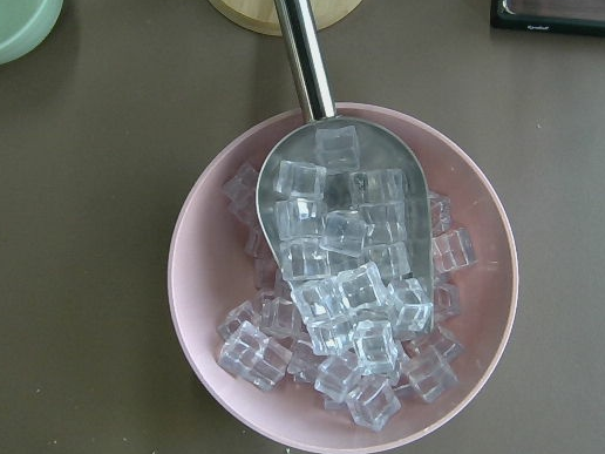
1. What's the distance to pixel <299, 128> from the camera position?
29.3 cm
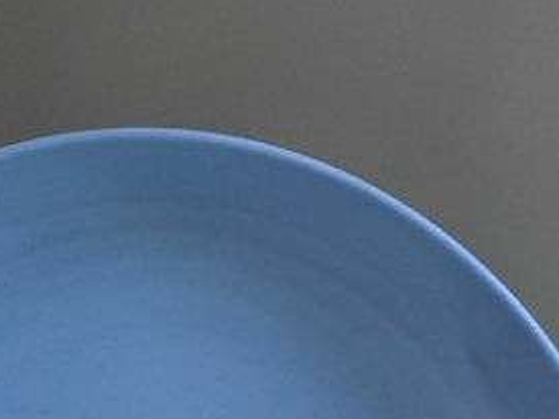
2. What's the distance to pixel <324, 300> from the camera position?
23.6 cm
